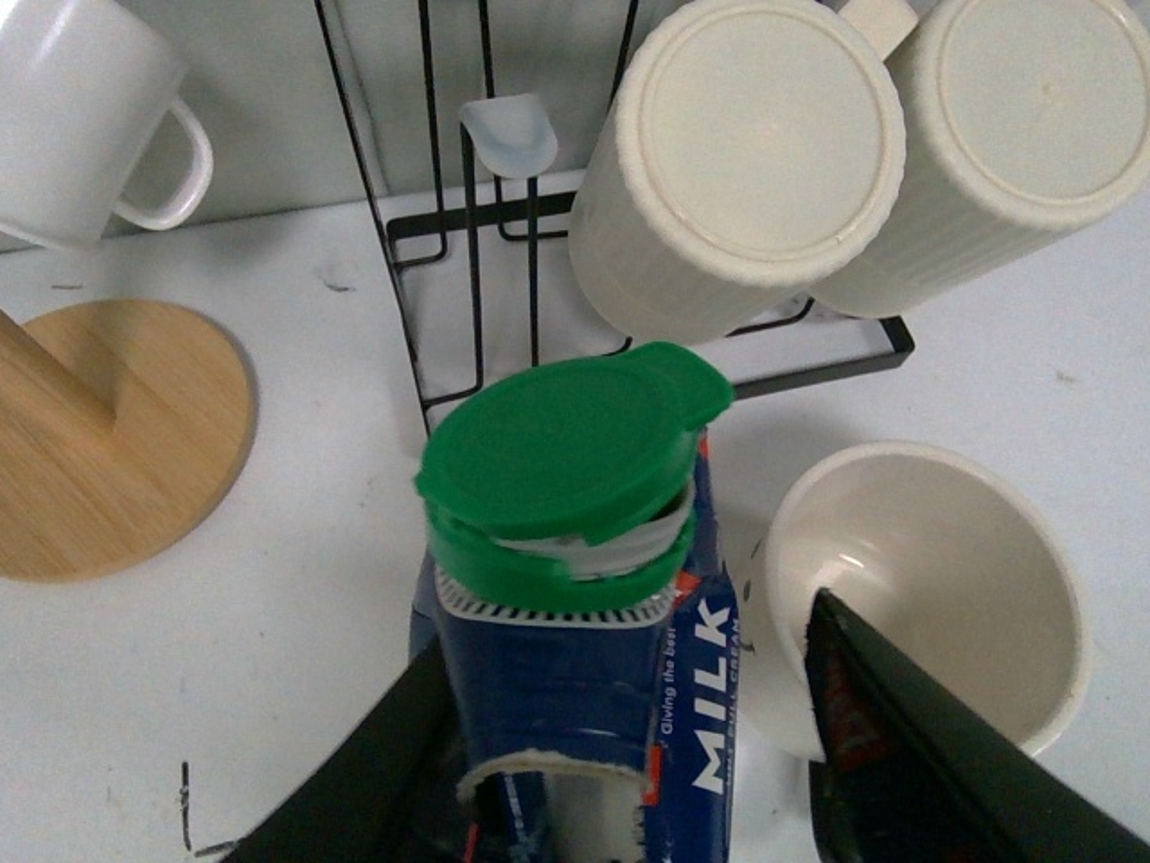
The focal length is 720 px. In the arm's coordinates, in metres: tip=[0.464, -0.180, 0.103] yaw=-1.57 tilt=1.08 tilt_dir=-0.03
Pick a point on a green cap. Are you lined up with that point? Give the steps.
Green cap: at (565, 450)
Where the gripper would land, going straight down: (637, 593)
Gap right in the image ≈ -0.012 m
Gap up in the image ≈ 0.002 m
Image right, in the arm's axes = (cos(yaw), sin(yaw)) = (cos(-1.57), sin(-1.57)) = (0.001, -1.000)
Image up, in the arm's axes = (-sin(yaw), cos(yaw)) = (1.000, 0.001)
Move = gap right × image right + gap up × image up = -0.012 × (0.001, -1.000) + 0.002 × (1.000, 0.001) = (0.002, 0.012) m
Target = tip + move = (0.464, -0.180) + (0.002, 0.012) = (0.466, -0.168) m
Length of the move = √(0.002² + 0.012²) = 0.012 m
Lined up (within 0.02 m)? 0.012 < 0.02, so yes
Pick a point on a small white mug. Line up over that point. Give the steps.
Small white mug: at (81, 108)
Where the gripper would land, going straight down: (637, 593)
Gap right in the image ≈ -0.139 m
Gap up in the image ≈ 0.139 m
Image right, in the arm's axes = (cos(yaw), sin(yaw)) = (cos(-1.57), sin(-1.57)) = (0.001, -1.000)
Image up, in the arm's axes = (-sin(yaw), cos(yaw)) = (1.000, 0.001)
Move = gap right × image right + gap up × image up = -0.139 × (0.001, -1.000) + 0.139 × (1.000, 0.001) = (0.139, 0.139) m
Target = tip + move = (0.464, -0.180) + (0.139, 0.139) = (0.603, -0.041) m
Length of the move = √(0.139² + 0.139²) = 0.197 m
Already lined up (within 0.02 m)? 0.197 ≥ 0.02, so no
